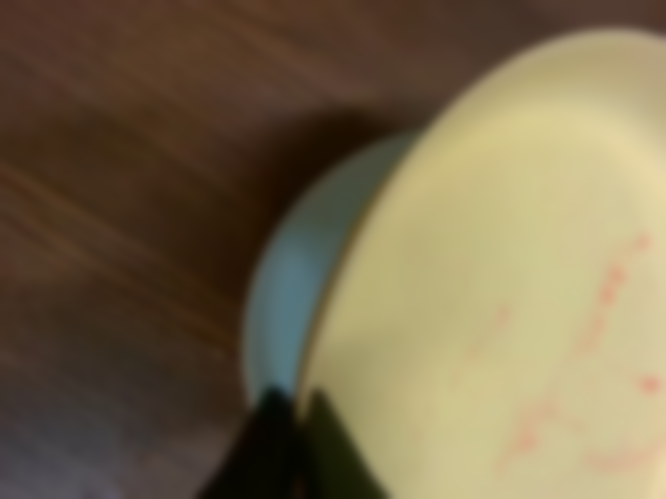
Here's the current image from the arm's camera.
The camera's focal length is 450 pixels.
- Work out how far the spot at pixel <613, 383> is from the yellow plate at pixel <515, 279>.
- 2.3 inches
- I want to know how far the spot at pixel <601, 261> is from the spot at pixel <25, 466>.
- 9.3 inches
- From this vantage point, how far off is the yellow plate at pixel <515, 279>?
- 5.1 inches
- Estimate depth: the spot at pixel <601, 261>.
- 5.7 inches
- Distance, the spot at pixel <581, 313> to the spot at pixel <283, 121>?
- 5.7 inches
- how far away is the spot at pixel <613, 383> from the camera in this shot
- 6.0 inches
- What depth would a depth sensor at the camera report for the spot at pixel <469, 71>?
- 9.4 inches
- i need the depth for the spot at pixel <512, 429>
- 5.4 inches
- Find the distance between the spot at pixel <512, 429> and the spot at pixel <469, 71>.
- 7.0 inches
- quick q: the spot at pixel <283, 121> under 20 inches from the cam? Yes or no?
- yes
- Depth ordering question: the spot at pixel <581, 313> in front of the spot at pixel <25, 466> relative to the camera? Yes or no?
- yes
